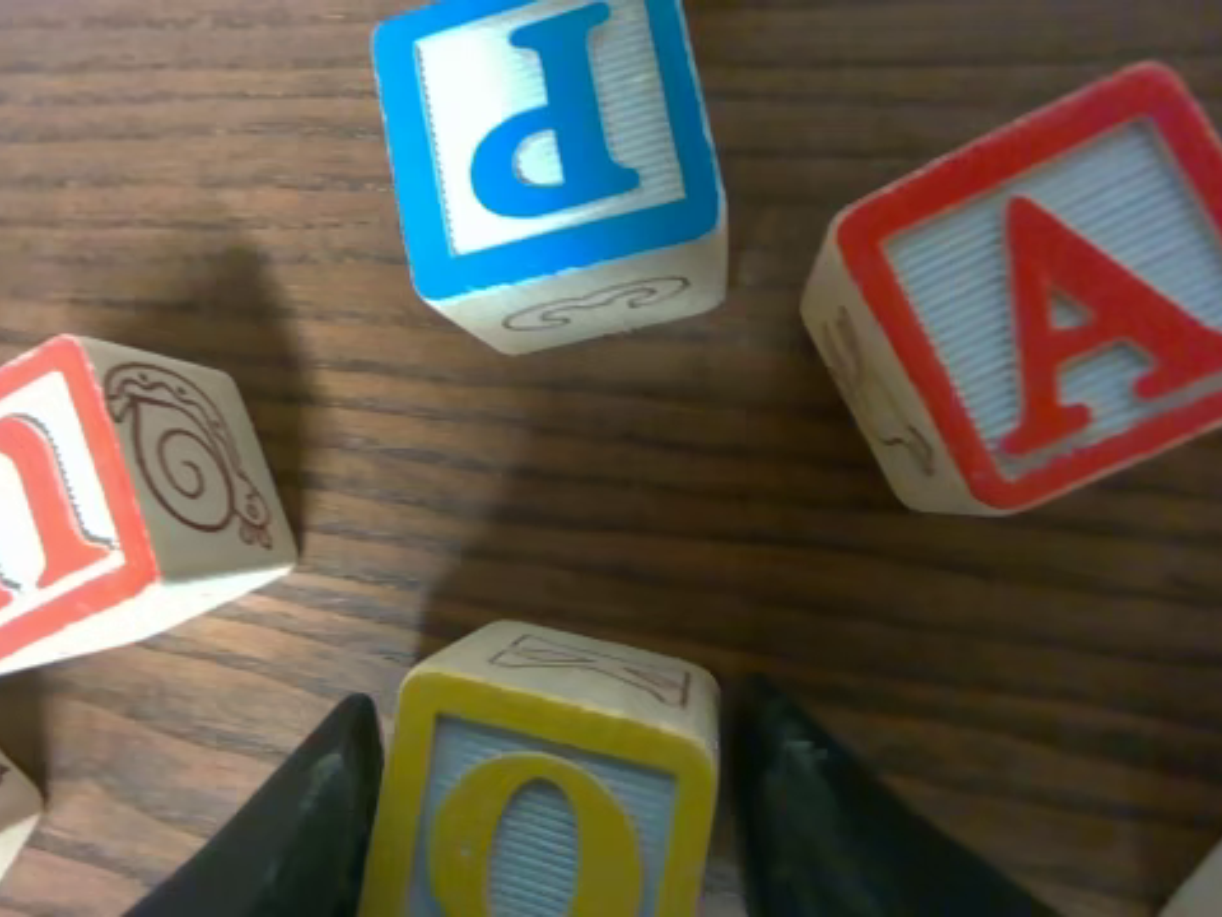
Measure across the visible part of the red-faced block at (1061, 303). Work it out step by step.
True size ≈ 2.9 cm
Endpoints: (980, 140), (1139, 459)
Size in the image = √((1139 − 980)² + (459 − 140)²) = 356 px
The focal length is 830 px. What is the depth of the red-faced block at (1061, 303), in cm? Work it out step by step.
Depth = focal length × true size ÷ size in the image = 830 × 2.9 ÷ 356 = 6.8 cm
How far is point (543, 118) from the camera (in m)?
0.077
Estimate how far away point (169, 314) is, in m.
0.120
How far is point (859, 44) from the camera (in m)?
0.101
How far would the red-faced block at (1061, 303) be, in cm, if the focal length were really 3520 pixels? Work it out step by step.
Depth = focal length × true size ÷ size in the image = 3520 × 2.9 ÷ 356 = 28.7 cm
